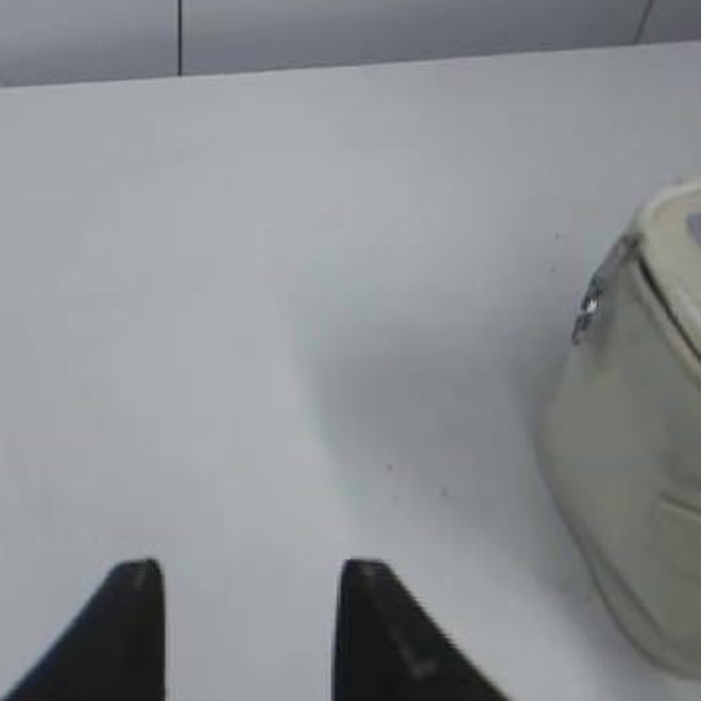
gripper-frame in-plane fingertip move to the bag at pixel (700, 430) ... 6.3 in right, then 2.5 in down
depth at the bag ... 13.2 in
